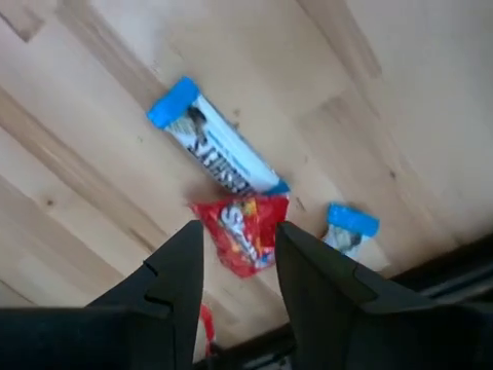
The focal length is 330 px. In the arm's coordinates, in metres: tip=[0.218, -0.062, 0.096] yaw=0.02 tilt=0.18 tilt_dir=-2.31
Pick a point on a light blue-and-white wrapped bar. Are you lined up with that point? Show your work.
Light blue-and-white wrapped bar: at (217, 149)
Where the gripper would land: (256, 132)
Offset right in the image ~ -0.022 m
Offset up in the image ~ -0.008 m
Image right, in the arm's axes = (cos(yaw), sin(yaw)) = (cos(0.02), sin(0.02)) = (1.000, 0.020)
Image up, in the arm's axes = (-sin(yaw), cos(yaw)) = (-0.020, 1.000)
Move = offset right * image right + offset up * image up = -0.022 * (1.000, 0.020) + (-0.008) * (-0.020, 1.000) = (-0.022, -0.008) m
New position = tip + move = (0.218, -0.062) + (-0.022, -0.008) = (0.196, -0.070) m
Distance to move = sqrt((-0.022)**2 + (-0.008)**2) = 0.023 m
Lined up (within 0.02 m)? 0.023 >= 0.02, so no
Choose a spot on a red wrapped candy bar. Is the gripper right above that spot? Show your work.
Red wrapped candy bar: at (242, 235)
Where the gripper would land: (256, 132)
Offset right in the image ~ -0.004 m
Offset up in the image ~ -0.063 m
Image right, in the arm's axes = (cos(yaw), sin(yaw)) = (cos(0.02), sin(0.02)) = (1.000, 0.020)
Image up, in the arm's axes = (-sin(yaw), cos(yaw)) = (-0.020, 1.000)
Move = offset right * image right + offset up * image up = -0.004 * (1.000, 0.020) + (-0.063) * (-0.020, 1.000) = (-0.003, -0.063) m
New position = tip + move = (0.218, -0.062) + (-0.003, -0.063) = (0.215, -0.125) m
Distance to move = sqrt((-0.003)**2 + (-0.063)**2) = 0.063 m
Lined up (within 0.02 m)? 0.063 >= 0.02, so no
